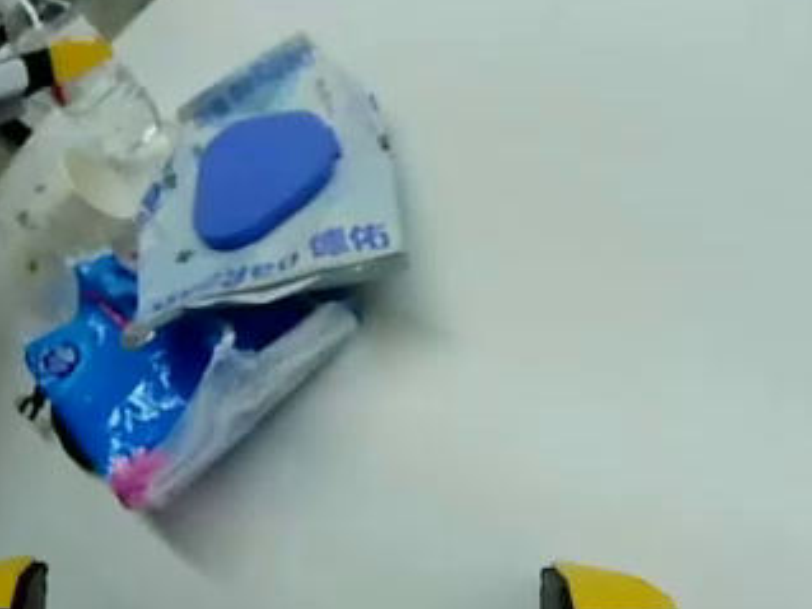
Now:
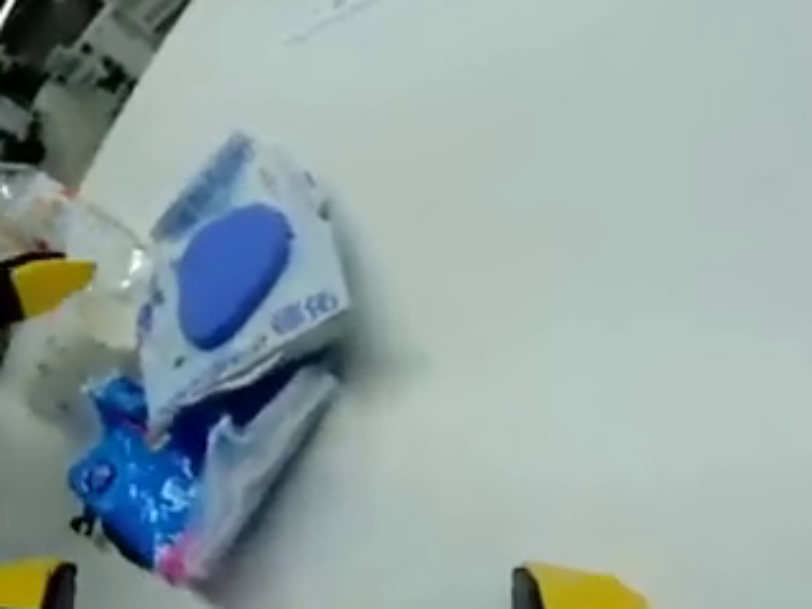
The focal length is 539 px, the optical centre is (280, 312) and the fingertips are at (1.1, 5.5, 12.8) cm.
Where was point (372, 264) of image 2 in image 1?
[422, 210]
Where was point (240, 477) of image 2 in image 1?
[232, 405]
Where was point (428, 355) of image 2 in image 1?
[461, 324]
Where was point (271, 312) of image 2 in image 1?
[307, 231]
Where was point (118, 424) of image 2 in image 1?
[94, 306]
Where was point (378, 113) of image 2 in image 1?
[460, 60]
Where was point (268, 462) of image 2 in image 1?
[263, 395]
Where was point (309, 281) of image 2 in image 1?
[356, 210]
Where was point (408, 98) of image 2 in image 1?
[497, 55]
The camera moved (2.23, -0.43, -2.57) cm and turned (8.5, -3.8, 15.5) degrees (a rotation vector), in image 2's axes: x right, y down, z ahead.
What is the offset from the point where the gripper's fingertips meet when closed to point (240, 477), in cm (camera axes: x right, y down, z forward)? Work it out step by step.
Match in image 1: (232, 405)
Lens distortion: small
Corrected for the turn = (232, 405) rotated by (-8.5, 3.8, -15.5) degrees = (305, 494)
Shift in x = 305 - 240 = 65 px
Pixels from centre = 305 - 280 = 25 px
Depth = (focal length * move right - pixels from centre * move ahead) / shift = (539 * 2.23 - 25 * (-2.57)) / 65 = (1201.97 - (-64.25)) / 65 = 1266.22 / 65 = 19.5 cm
Right of the camera ~ -1.5 cm
Down from the camera ~ 6.1 cm
Offset = (right, down, depth) - fingertips = (-1.5, 6.1, 19.5) - (1.1, 5.5, 12.8) = (-2.6, 0.6, 6.7) cm
Between the fingers? no
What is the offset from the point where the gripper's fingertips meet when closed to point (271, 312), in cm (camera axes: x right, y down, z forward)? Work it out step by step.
Match in image 1: (307, 231)
Lens distortion: small
Corrected for the turn = (307, 231) rotated by (-8.5, 3.8, -15.5) degrees = (330, 301)
Shift in x = 330 - 271 = 59 px
Pixels from centre = 330 - 280 = 50 px
Depth = (focal length * move right - pixels from centre * move ahead) / shift = (539 * 2.23 - 50 * (-2.57)) / 59 = (1201.97 - (-128.5)) / 59 = 1330.47 / 59 = 22.6 cm
Right of the camera = (x - centre x) * depth / focal length = (271 - 280) * 22.6 / 539 = -0.4 cm
Down from the camera = (y - centre y) * depth / focal length = (312 - 312) * 22.6 / 539 = 0.0 cm
Offset = (right, down, depth) - fingertips = (-0.4, 0.0, 22.6) - (1.1, 5.5, 12.8) = (-1.5, -5.5, 9.8) cm
Between the fingers? no
